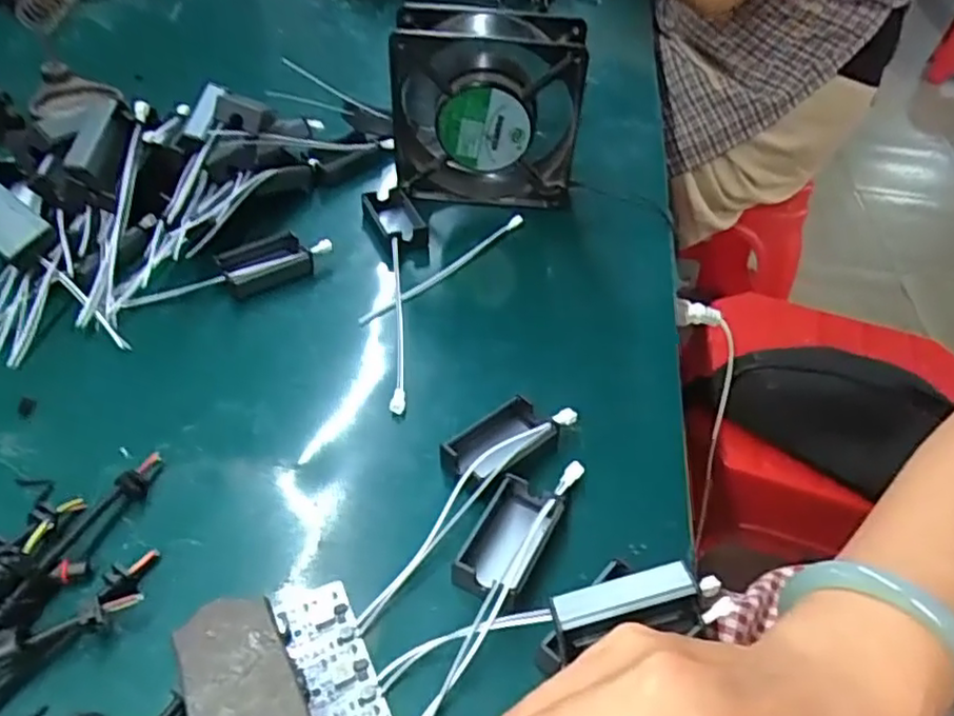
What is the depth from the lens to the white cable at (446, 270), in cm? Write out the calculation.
Edges: (362, 325), (523, 218)
Real span parallel to the image plane ≈ 12.3 cm
Span in the image = √((523 - 362)² + (325 - 218)²) = 193 px
Focal length ≈ 700 px
Depth = focal length · real span / span in the image = 700 · 12.3 / 193 = 44.6 cm
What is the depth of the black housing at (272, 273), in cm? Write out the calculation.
Edges: (225, 283), (311, 252)
Real span parallel to the image plane ≈ 5.6 cm
Span in the image = √((311 - 225)² + (283 - 252)²) = 91 px
Depth = focal length · real span / span in the image = 700 · 5.6 / 91 = 43.1 cm
